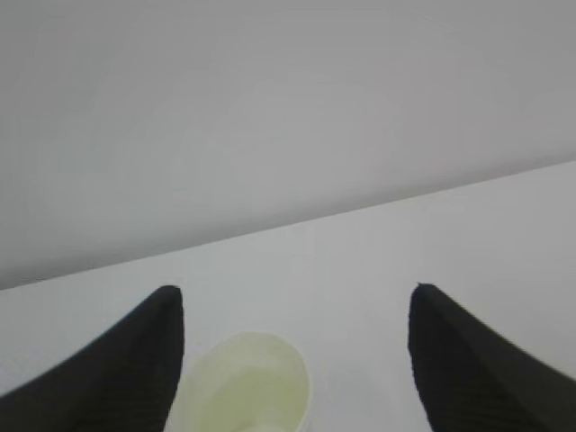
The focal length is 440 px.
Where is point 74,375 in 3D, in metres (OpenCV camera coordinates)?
(-0.037, 0.030, 0.077)

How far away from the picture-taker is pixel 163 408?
4.12 inches

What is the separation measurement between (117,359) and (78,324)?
353 mm

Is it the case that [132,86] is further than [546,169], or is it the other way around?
[546,169]

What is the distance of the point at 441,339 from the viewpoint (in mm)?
96

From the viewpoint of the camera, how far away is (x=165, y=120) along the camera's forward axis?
422 millimetres

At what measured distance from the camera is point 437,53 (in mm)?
442

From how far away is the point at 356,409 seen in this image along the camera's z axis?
0.934 ft

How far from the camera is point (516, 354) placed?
83mm

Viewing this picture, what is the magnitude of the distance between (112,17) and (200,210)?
208 millimetres

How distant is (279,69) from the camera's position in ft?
1.37

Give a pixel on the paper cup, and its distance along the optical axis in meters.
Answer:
[247,382], 0.247 meters

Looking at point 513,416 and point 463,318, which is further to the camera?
point 463,318

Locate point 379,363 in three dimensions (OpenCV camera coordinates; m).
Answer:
(0.064, 0.114, 0.313)

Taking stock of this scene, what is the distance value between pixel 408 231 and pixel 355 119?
129 mm

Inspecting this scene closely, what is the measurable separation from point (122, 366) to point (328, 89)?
0.39 meters

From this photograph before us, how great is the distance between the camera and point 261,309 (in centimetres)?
37.7
